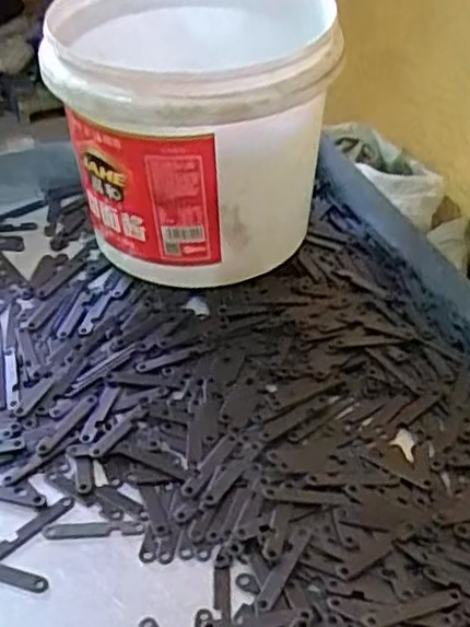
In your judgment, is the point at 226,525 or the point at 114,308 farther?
the point at 114,308

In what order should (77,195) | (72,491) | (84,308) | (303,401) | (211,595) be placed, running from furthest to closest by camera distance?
1. (77,195)
2. (84,308)
3. (303,401)
4. (72,491)
5. (211,595)

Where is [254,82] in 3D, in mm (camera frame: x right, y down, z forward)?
(11, -130, 459)

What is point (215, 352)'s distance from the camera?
0.496 metres

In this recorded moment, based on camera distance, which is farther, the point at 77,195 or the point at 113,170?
the point at 77,195

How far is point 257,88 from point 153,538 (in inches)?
10.13

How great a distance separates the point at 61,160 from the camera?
0.634 metres

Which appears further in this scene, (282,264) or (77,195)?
(77,195)

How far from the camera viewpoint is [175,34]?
617 mm

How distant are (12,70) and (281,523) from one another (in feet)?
7.256

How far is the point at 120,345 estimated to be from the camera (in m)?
0.505

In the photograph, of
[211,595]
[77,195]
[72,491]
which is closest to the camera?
[211,595]

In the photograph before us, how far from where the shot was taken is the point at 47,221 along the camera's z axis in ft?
2.016

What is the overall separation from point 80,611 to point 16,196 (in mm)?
379

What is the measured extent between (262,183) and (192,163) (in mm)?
49

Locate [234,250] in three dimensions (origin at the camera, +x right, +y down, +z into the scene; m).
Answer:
(0.000, -0.042, 0.533)

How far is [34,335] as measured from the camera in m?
0.509

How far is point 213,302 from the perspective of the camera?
1.790 feet

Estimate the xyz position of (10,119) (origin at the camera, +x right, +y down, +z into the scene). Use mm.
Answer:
(-692, -592, 2461)

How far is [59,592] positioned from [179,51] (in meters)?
0.438

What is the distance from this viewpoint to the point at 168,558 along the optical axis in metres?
0.387

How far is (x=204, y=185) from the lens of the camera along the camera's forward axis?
0.490 meters

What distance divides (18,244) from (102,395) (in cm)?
17.6
